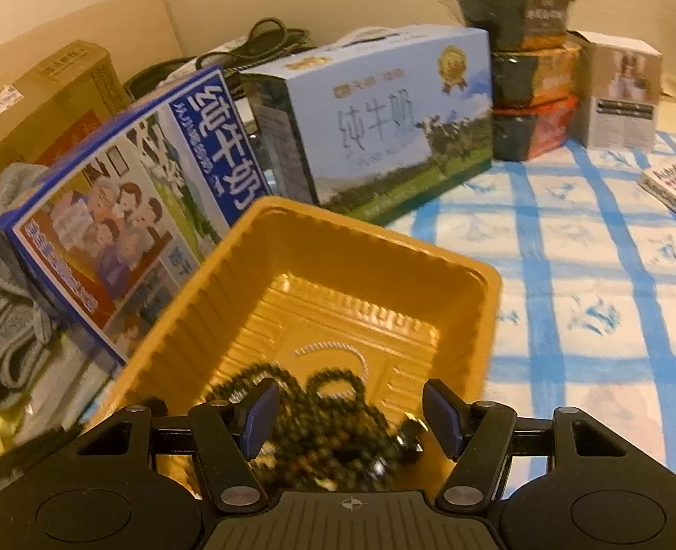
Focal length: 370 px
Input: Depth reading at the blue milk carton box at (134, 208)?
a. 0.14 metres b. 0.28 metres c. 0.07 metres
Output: b.
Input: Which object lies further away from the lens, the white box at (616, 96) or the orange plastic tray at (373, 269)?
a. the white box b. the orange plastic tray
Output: a.
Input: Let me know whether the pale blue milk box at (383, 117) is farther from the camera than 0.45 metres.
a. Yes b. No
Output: b.
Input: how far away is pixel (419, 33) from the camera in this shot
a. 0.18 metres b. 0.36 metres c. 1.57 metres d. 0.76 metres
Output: b.
